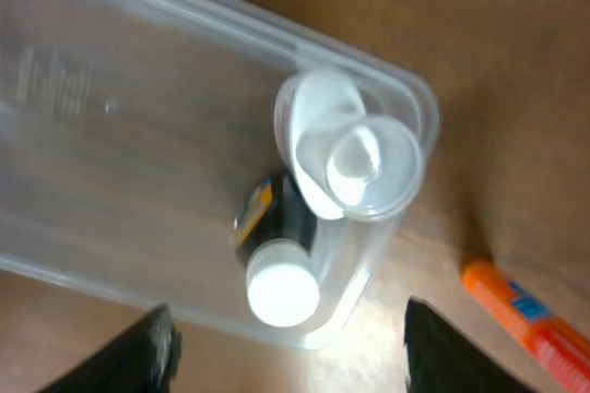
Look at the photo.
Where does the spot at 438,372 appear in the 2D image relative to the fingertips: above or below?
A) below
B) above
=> A
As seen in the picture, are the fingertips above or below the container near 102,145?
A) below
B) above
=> A
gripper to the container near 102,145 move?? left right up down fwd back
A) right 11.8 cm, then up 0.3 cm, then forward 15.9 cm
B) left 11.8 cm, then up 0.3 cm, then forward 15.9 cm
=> B
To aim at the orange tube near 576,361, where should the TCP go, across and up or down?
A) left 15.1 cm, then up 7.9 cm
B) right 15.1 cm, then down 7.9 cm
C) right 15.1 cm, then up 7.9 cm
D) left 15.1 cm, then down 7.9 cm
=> B
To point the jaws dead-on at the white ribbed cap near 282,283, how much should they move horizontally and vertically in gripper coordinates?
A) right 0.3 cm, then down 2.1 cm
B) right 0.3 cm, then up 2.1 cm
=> A
